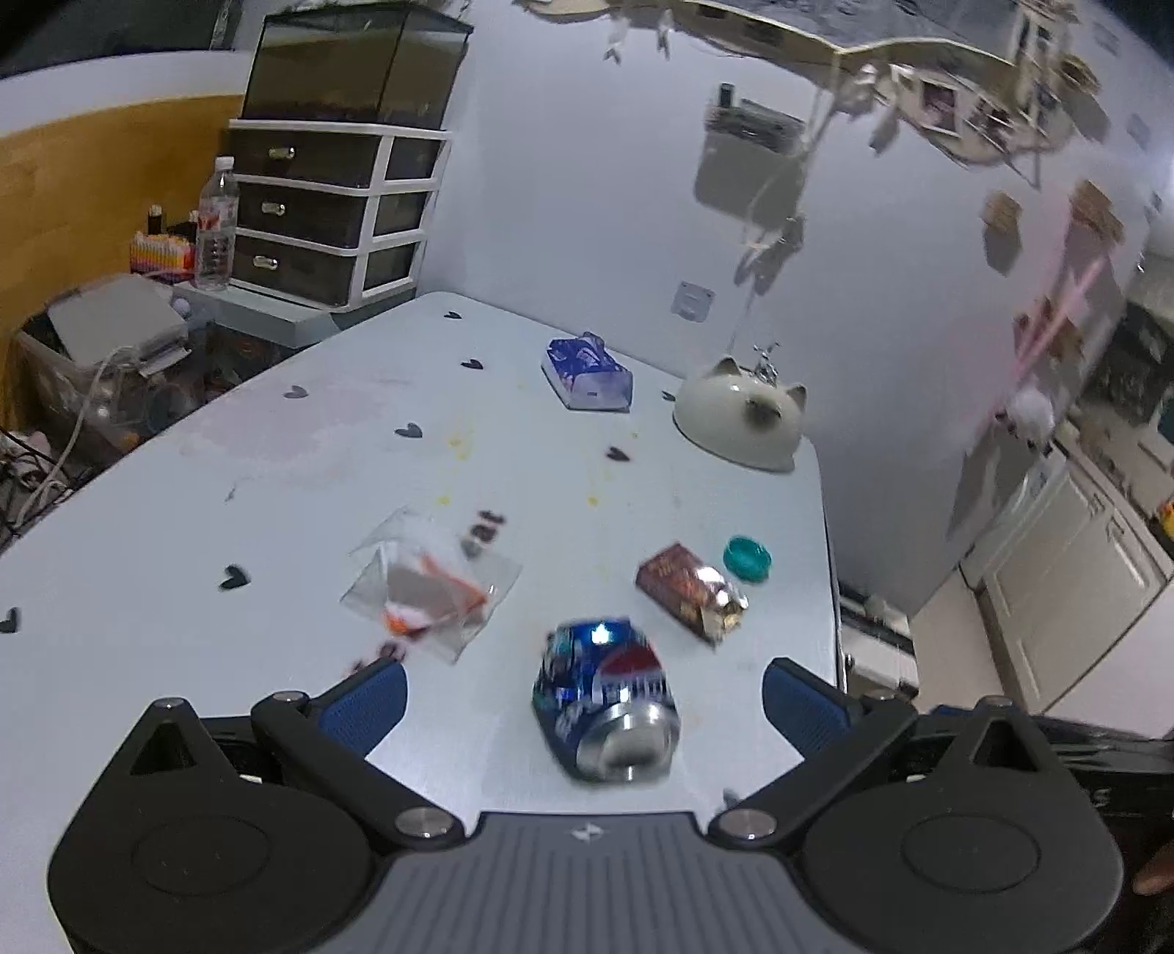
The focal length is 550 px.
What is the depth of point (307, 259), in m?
0.66
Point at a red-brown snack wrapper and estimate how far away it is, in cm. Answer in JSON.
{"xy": [693, 590], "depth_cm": 44.4}
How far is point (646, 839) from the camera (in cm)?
5.8
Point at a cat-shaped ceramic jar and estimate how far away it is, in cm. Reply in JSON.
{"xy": [740, 426], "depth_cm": 64.9}
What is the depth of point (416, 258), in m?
0.82
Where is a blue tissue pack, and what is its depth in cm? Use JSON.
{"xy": [587, 375], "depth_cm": 64.3}
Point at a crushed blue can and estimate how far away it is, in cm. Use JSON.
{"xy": [605, 709], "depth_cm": 30.8}
